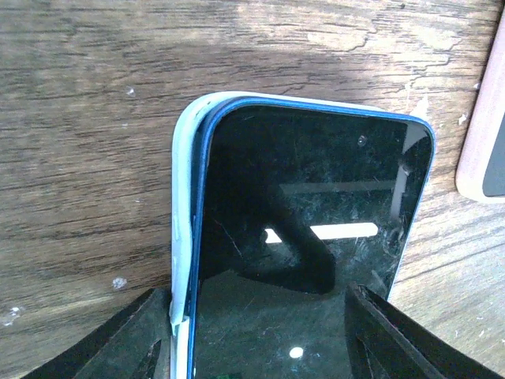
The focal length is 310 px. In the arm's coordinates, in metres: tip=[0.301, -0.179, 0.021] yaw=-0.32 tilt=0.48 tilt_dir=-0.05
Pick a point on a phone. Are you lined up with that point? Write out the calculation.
Phone: pixel (308, 185)
Spot straight below the gripper: (257, 304)
Error right in the image: about 0.014 m
Error up in the image: about 0.037 m
Image right, in the arm's axes = (cos(yaw), sin(yaw)) = (cos(-0.32), sin(-0.32)) = (0.949, -0.315)
Image up, in the arm's axes = (-sin(yaw), cos(yaw)) = (0.315, 0.949)
Move = error right * image right + error up * image up = 0.014 * (0.949, -0.315) + 0.037 * (0.315, 0.949) = (0.025, 0.031) m
Target = tip + move = (0.301, -0.179) + (0.025, 0.031) = (0.326, -0.148) m
Length of the move = sqrt(0.025^2 + 0.031^2) = 0.040 m
Lined up (within 0.02 m)? 0.040 >= 0.02, so no
